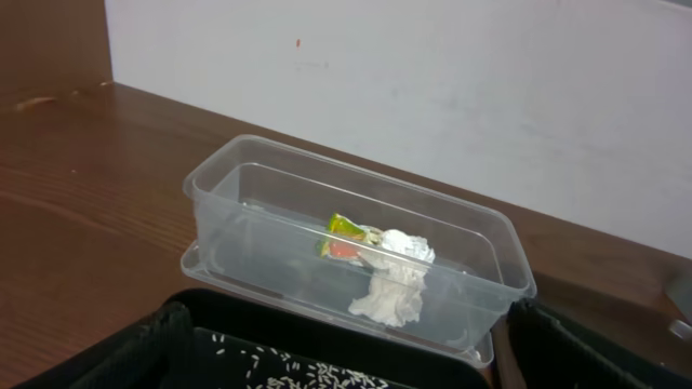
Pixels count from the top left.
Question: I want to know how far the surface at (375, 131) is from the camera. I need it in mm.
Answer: 624 millimeters or so.

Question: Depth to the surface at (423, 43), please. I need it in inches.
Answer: Looks like 21.3 inches.

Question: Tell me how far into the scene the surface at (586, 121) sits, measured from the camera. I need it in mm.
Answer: The surface at (586, 121) sits about 554 millimeters away.

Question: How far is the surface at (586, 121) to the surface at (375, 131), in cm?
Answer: approx 33.8 centimeters

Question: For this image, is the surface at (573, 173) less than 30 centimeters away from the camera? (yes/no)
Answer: no

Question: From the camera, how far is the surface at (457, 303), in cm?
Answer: Maybe 30.7 centimeters.

